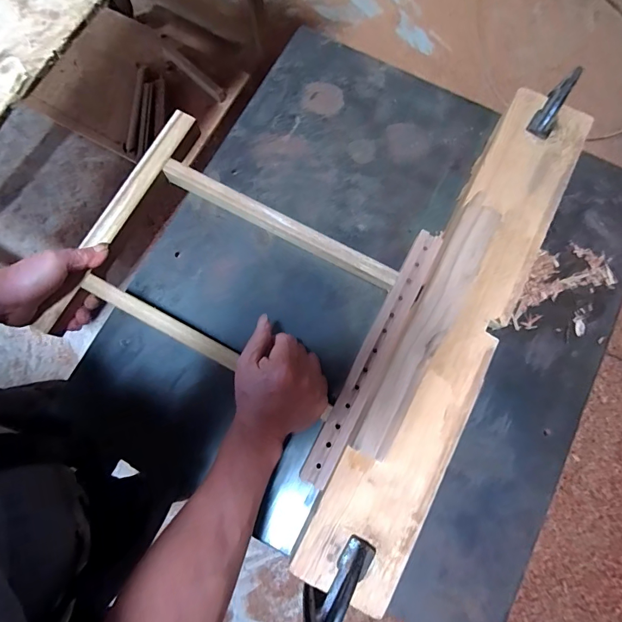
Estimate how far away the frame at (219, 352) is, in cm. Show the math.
Endpoints: (97, 217), (387, 365)
Actual size ≈ 39.2 cm
Size in pixels = √((387 - 97)² + (365 - 217)²) = 326 px
Focal length ≈ 380 px
Distance from the camera = focal length × actual size / size in pixels = 380 × 39.2 / 326 = 45.7 cm
